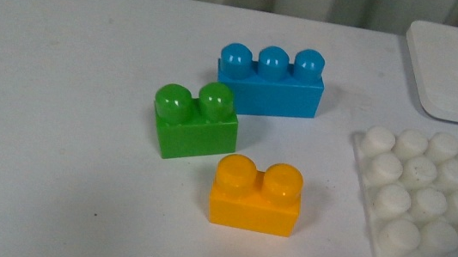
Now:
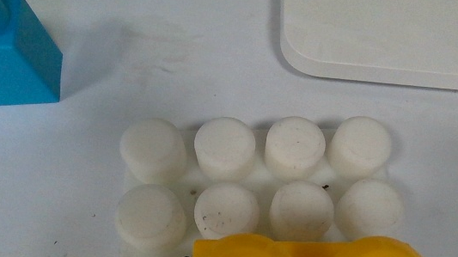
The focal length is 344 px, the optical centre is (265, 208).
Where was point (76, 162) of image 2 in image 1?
[329, 146]
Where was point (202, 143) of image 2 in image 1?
[406, 138]
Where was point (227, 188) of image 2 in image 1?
[422, 158]
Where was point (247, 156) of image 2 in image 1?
[426, 146]
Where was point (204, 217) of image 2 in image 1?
[415, 168]
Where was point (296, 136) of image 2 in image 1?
[447, 140]
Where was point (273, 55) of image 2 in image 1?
[414, 107]
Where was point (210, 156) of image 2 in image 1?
[411, 143]
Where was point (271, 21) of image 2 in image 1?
[409, 91]
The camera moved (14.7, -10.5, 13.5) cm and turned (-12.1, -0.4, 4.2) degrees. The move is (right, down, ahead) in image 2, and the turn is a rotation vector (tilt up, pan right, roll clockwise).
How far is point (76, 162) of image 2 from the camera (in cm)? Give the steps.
Match in image 1: (329, 146)
Lens distortion: small
With the camera's turn undone = (329, 146) rotated by (12.1, 0.4, -4.2) degrees = (328, 62)
Parallax in x = 328 − 76 = 252 px
Pixels from centre = 328 − 265 = 63 px
Depth = (focal length × move right − pixels from centre × move ahead) / parallax = (344 × 14.7 − 63 × 13.5) / 252 = (5056.8 − 850.5) / 252 = 4206.3 / 252 = 16.7 cm
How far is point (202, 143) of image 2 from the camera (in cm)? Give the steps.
Match in image 1: (406, 138)
Lens distortion: small
With the camera's turn undone = (406, 138) rotated by (12.1, 0.4, -4.2) degrees = (411, 46)
Parallax in x = 411 − 202 = 209 px
Pixels from centre = 411 − 265 = 146 px
Depth = (focal length × move right − pixels from centre × move ahead) / parallax = (344 × 14.7 − 146 × 13.5) / 209 = (5056.8 − 1971) / 209 = 3085.8 / 209 = 14.8 cm
